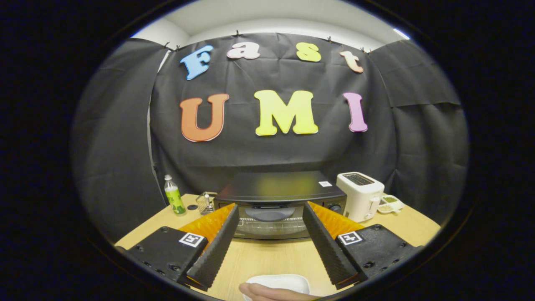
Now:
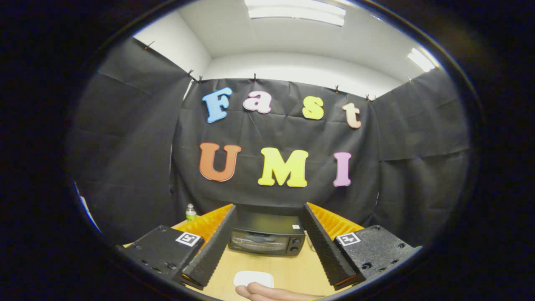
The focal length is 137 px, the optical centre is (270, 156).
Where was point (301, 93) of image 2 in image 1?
[292, 40]
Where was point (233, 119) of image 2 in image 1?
[216, 69]
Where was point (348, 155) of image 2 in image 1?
[359, 97]
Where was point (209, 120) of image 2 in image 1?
[188, 77]
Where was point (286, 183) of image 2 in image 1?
[292, 130]
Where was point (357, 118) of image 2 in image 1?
[358, 64]
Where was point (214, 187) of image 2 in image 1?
[201, 150]
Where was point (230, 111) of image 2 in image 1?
[212, 64]
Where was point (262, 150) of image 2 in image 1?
[256, 94]
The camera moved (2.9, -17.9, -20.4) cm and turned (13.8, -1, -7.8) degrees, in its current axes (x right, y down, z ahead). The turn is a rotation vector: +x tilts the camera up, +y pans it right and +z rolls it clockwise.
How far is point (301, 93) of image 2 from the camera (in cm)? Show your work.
Same point in image 1: (292, 40)
Lens distortion: too large to triangulate
Depth by eye ~ 111.7 cm
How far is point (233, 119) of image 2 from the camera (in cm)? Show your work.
Same point in image 1: (216, 69)
Lens distortion: too large to triangulate
Depth by eye ~ 103.5 cm
